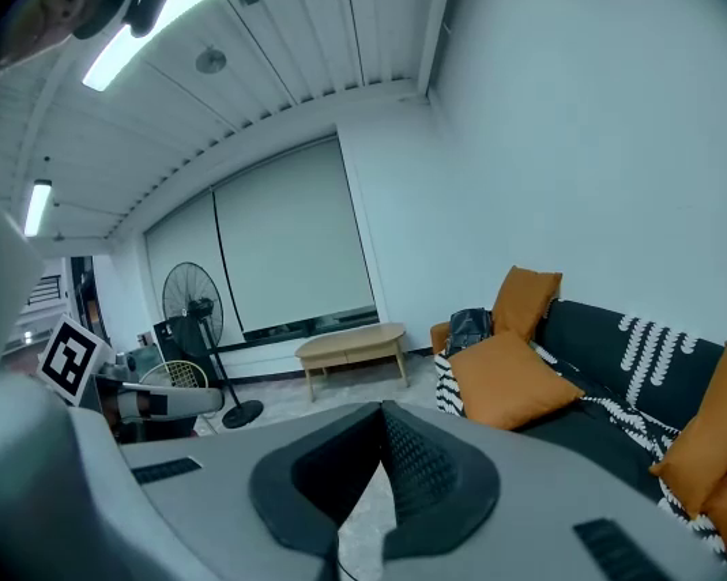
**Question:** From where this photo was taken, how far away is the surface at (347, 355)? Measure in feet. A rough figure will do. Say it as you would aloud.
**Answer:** Five feet.

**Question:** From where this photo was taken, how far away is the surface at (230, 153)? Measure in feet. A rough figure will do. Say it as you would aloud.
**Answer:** Six feet.

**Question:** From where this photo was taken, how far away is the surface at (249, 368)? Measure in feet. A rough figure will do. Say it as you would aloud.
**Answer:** Eight feet.

